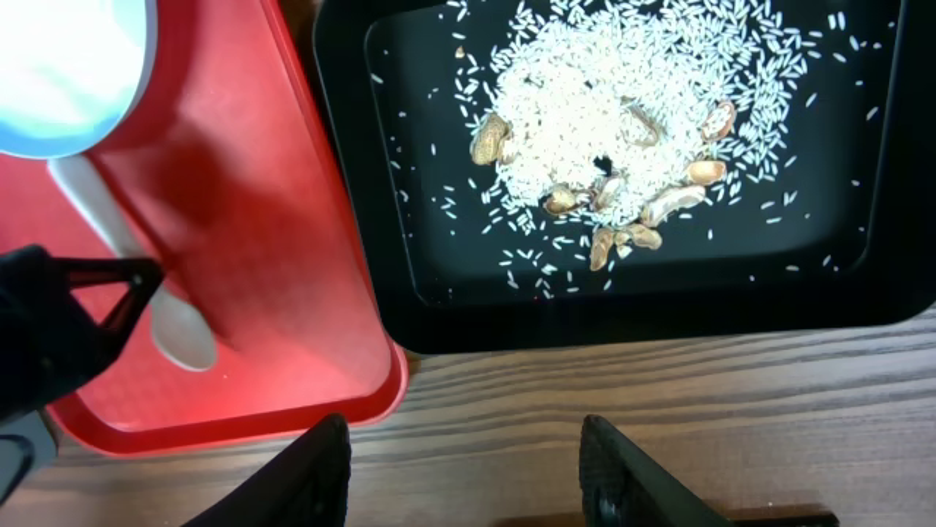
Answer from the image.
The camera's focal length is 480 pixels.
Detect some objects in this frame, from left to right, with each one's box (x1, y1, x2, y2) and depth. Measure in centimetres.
1. red tray: [0, 0, 408, 457], 28.0 cm
2. white spoon: [48, 155, 216, 372], 32.2 cm
3. black tray: [313, 0, 936, 353], 24.4 cm

